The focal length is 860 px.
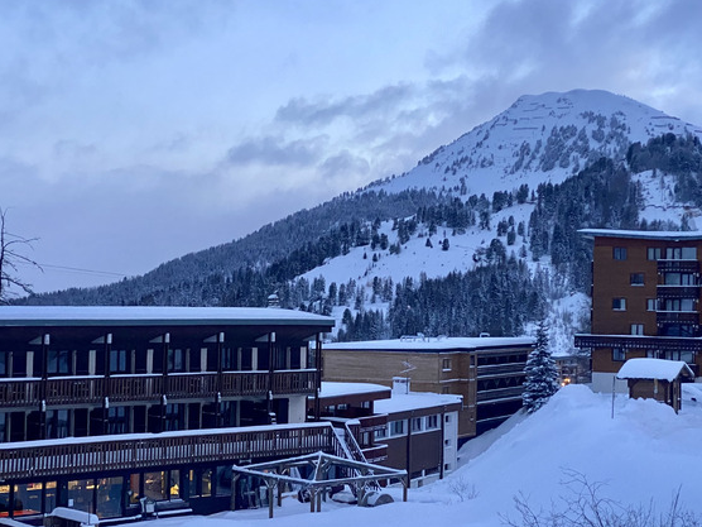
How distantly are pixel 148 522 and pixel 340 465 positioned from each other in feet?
28.1

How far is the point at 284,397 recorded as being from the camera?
36940 millimetres

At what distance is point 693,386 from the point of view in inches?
1831

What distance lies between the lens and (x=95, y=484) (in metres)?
30.3

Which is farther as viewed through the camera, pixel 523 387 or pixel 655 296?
pixel 523 387

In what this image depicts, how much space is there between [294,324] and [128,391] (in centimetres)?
735

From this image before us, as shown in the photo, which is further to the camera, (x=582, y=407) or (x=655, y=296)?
(x=655, y=296)

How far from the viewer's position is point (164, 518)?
100.0 ft

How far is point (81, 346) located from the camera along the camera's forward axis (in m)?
32.0

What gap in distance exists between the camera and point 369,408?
1802 inches

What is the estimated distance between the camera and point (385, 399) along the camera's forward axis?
50.3 m

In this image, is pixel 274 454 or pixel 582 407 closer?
pixel 274 454

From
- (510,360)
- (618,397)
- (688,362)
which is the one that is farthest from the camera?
(510,360)

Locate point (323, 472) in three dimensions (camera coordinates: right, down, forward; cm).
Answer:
(-111, 851, 3476)

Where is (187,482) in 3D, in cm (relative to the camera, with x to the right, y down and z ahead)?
(-623, 833, 3255)

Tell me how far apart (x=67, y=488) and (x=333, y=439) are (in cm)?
1082

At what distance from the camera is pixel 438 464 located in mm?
54033

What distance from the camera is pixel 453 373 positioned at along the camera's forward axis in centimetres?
6320

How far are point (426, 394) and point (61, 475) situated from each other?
32.4 metres

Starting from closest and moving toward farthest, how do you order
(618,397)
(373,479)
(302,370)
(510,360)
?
(373,479) → (302,370) → (618,397) → (510,360)

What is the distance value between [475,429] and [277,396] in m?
31.9

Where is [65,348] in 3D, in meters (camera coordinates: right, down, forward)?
(-10.53, 3.12, 31.71)

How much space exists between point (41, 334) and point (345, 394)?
17.5 meters
